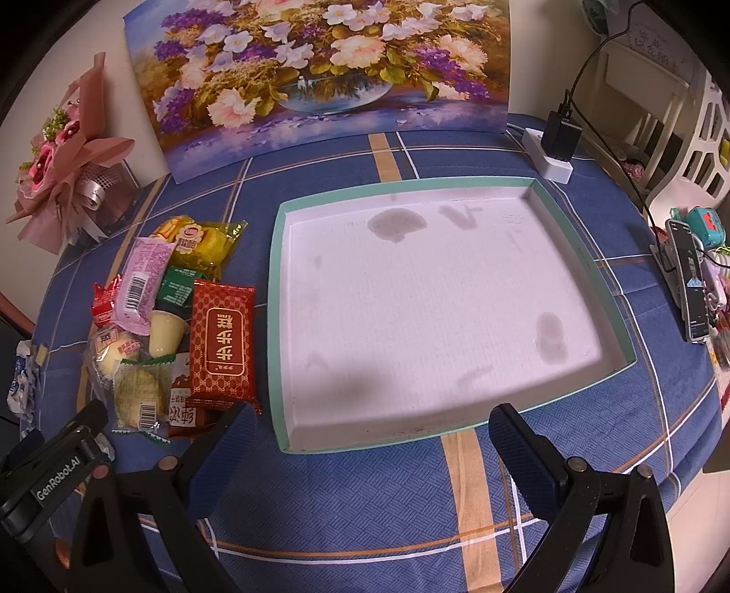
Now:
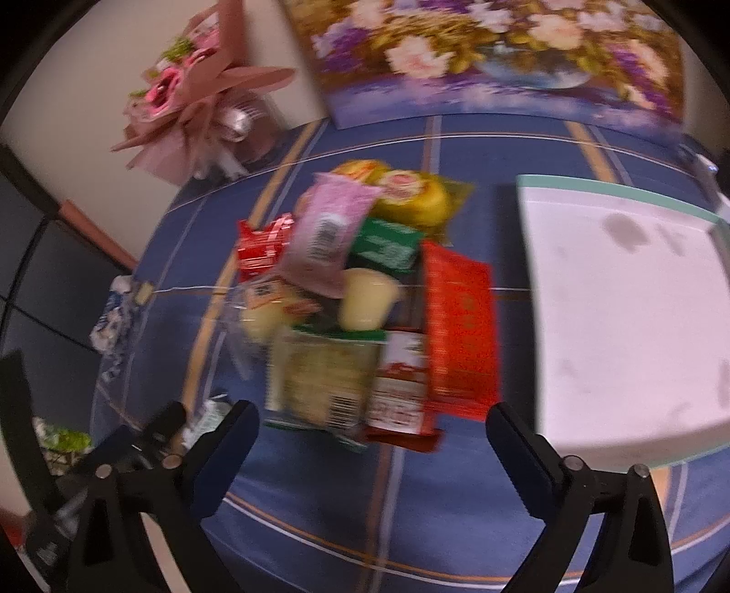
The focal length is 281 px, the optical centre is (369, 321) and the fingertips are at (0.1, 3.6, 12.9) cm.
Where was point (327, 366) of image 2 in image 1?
[137, 384]
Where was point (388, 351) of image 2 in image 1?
[174, 368]
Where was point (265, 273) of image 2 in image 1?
[109, 324]
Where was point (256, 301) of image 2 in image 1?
[101, 346]
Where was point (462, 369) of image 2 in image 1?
[215, 373]
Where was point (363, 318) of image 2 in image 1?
[158, 348]
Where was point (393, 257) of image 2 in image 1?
[182, 297]
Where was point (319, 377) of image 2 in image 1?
[133, 393]
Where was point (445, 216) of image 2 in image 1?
[220, 255]
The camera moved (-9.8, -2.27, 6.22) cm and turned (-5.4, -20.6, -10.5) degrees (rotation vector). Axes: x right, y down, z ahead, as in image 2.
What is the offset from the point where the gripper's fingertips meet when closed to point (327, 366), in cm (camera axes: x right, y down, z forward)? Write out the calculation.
Same point in image 1: (137, 384)
Lens distortion: too large to triangulate
Depth ≈ 16.3 cm
Right of the camera = (x - centre x) × depth / focal length = (327 - 369) × 16.3 / 281 = -2.4 cm
Down from the camera = (y - centre y) × depth / focal length = (366 - 321) × 16.3 / 281 = 2.6 cm
From the fingertips = (right, down, depth) - fingertips = (-2.4, 2.6, 16.3) - (0.1, 3.6, 12.9) = (-2.5, -1.0, 3.4) cm
Would the fingertips close on that exact spot? no
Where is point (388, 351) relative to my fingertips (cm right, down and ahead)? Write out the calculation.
Same point in image 1: (174, 368)
Lens distortion: too large to triangulate
Depth ≈ 17.4 cm
Right of the camera = (x - centre x) × depth / focal length = (388 - 369) × 17.4 / 281 = 1.2 cm
Down from the camera = (y - centre y) × depth / focal length = (351 - 321) × 17.4 / 281 = 1.9 cm
From the fingertips = (right, down, depth) - fingertips = (1.2, 1.9, 17.4) - (0.1, 3.6, 12.9) = (1.1, -1.7, 4.5) cm
Would the fingertips close on that exact spot? no
